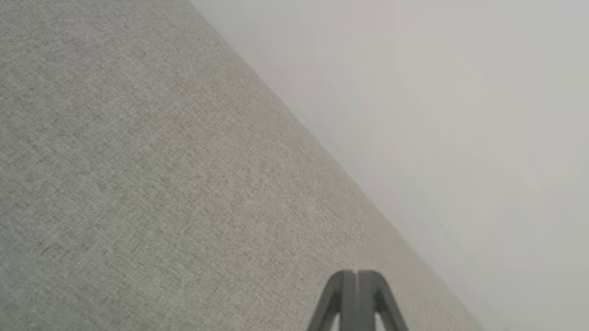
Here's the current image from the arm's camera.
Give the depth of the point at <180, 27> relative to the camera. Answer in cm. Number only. 37.1
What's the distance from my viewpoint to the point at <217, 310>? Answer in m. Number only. 0.217
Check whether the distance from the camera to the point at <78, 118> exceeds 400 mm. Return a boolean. false
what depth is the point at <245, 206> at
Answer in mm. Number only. 280
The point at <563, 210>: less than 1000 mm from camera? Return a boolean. true
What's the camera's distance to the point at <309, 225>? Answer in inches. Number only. 12.5
